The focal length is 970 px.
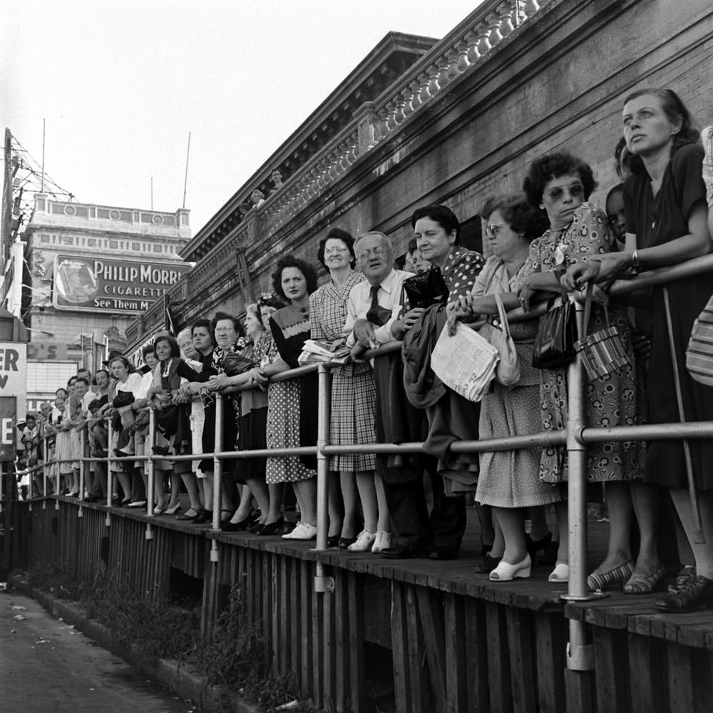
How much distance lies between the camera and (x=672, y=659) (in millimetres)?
2707

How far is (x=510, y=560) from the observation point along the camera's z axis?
381cm

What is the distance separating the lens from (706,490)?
2.95 metres

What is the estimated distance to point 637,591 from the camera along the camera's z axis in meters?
3.23

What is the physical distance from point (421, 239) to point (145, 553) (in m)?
5.86

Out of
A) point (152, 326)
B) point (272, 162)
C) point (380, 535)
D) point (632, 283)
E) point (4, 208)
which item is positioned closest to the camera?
point (632, 283)

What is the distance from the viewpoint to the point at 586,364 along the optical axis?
10.7 ft

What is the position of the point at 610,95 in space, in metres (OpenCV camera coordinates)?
(2.29, -2.36, 8.79)

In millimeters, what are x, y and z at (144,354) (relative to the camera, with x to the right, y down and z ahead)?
(-2210, -26, 10156)

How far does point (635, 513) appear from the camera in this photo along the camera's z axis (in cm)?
355

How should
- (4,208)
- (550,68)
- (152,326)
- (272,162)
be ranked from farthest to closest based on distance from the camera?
(4,208) → (152,326) → (272,162) → (550,68)

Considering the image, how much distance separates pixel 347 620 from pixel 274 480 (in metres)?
1.53

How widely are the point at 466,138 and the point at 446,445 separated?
25.0 ft

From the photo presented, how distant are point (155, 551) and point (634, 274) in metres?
6.97

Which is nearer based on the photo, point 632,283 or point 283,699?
point 632,283

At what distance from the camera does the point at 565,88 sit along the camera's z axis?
9430 mm

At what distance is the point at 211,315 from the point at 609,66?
52.1 feet

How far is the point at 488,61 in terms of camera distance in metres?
10.4

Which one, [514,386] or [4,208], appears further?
[4,208]

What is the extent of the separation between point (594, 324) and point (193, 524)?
17.0 ft

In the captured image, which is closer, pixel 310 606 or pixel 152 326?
pixel 310 606

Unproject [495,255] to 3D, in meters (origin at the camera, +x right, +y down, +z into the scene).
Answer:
(0.62, -0.45, 4.33)

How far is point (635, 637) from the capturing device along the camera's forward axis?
2.84 meters
